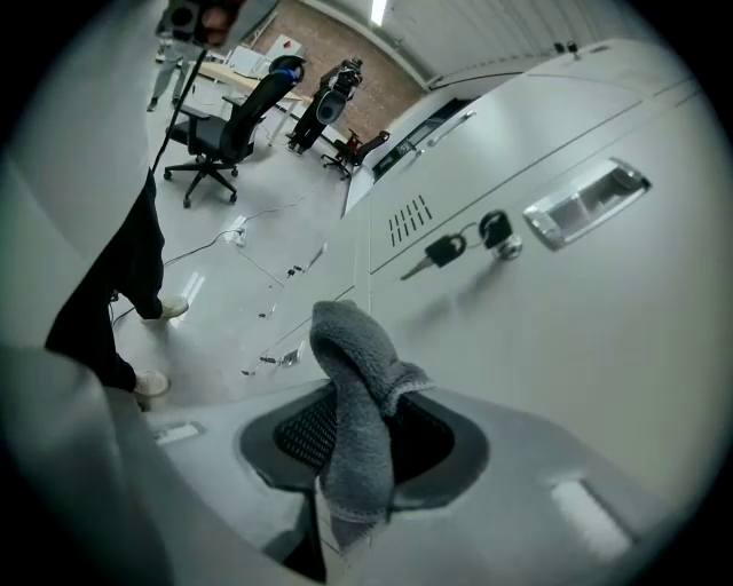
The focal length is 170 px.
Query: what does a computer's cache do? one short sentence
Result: It keeps recently or often used data close by so it can be accessed faster.
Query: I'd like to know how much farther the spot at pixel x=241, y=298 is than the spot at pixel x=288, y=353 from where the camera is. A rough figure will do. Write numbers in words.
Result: Fifty-eight centimetres
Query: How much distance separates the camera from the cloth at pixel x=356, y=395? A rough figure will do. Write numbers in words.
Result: Eight centimetres
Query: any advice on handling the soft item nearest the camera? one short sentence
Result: Keep a steady grip and hold it clear of the keys and handles so the fabric doesn't snag.
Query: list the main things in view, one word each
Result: Cloth, keys, cabinets, chairs, people, table, cables
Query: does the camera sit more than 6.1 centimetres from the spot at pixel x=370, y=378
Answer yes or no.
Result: Yes
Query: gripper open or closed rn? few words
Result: Closed on something grey
